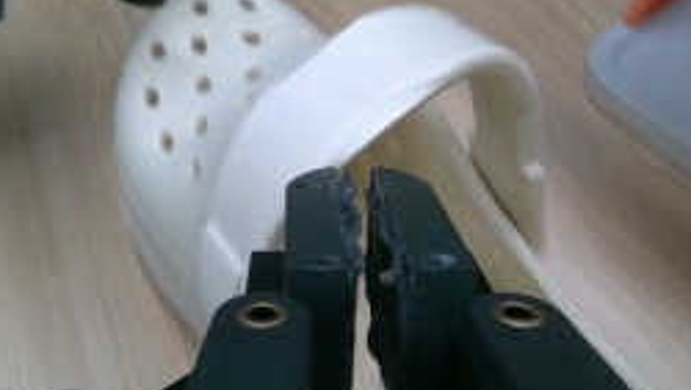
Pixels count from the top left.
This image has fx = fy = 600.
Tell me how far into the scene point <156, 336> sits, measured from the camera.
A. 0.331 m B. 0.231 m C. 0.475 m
B
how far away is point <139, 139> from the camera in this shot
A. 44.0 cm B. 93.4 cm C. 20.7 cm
C
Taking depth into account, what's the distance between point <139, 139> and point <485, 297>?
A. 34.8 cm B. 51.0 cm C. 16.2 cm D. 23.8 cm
C
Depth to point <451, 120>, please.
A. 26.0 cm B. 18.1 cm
A
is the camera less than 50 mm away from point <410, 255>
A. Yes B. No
B
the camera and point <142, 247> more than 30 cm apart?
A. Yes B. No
B
